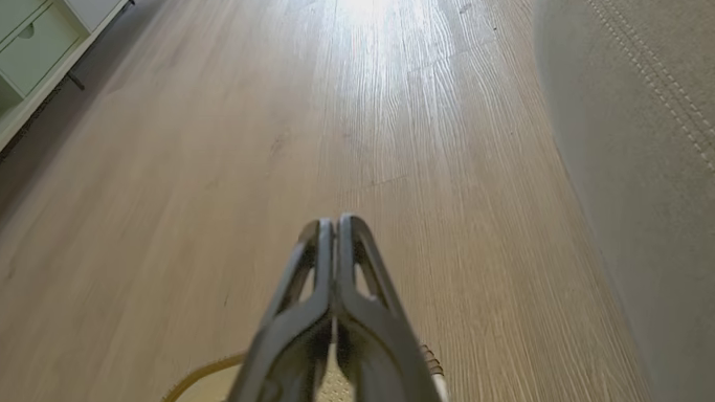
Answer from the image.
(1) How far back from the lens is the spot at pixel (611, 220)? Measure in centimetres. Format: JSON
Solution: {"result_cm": 35.7}
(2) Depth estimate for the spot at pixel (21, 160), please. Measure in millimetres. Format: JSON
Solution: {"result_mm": 1675}
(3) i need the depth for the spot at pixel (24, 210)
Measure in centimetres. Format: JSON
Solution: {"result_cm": 137.9}
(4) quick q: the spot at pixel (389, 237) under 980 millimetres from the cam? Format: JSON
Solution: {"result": true}
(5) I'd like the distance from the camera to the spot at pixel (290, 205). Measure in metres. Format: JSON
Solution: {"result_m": 0.890}
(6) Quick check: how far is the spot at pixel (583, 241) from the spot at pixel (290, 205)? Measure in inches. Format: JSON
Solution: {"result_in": 18.2}
